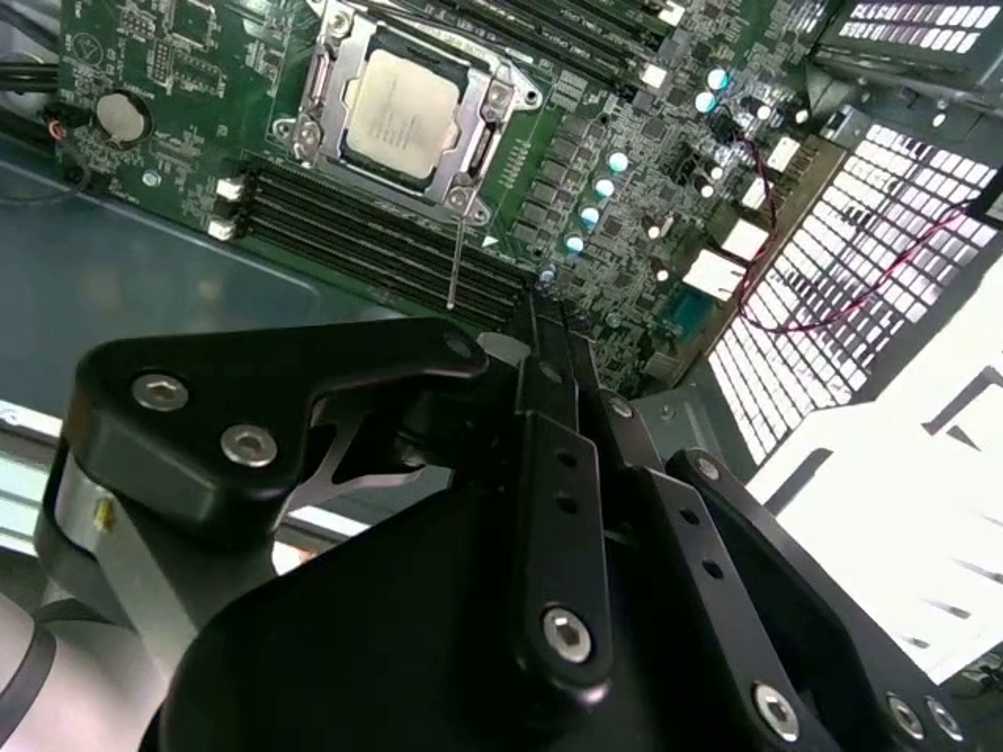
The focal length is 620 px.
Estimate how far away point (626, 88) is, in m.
0.25
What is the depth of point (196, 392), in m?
0.08
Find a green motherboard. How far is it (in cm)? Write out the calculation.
Position in the image: (238, 124)
Edges: (118, 197), (737, 197)
Apparent span = 737 - 118 = 619 px
True span: about 28.6 cm
Depth = focal length * true span / apparent span = 620 * 28.6 / 619 = 28.6 cm
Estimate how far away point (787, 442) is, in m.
0.18
